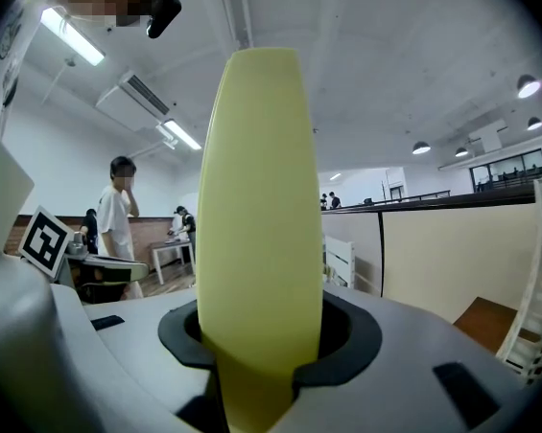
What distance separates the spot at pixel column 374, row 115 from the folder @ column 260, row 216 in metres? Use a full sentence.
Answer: The spot at pixel column 374, row 115 and the folder @ column 260, row 216 sit about 4.68 m from each other.
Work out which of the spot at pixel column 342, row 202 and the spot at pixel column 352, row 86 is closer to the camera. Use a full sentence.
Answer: Depth-wise, of the spot at pixel column 342, row 202 and the spot at pixel column 352, row 86, the nearer is the spot at pixel column 352, row 86.
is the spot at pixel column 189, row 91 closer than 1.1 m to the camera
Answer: No
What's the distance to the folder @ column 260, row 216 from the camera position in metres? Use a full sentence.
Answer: The folder @ column 260, row 216 appears at a camera distance of 0.06 m.
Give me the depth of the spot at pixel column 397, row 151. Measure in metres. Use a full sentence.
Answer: The camera is separated from the spot at pixel column 397, row 151 by 3.38 m.
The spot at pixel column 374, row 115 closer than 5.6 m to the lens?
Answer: Yes
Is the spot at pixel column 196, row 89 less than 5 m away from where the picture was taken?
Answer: Yes
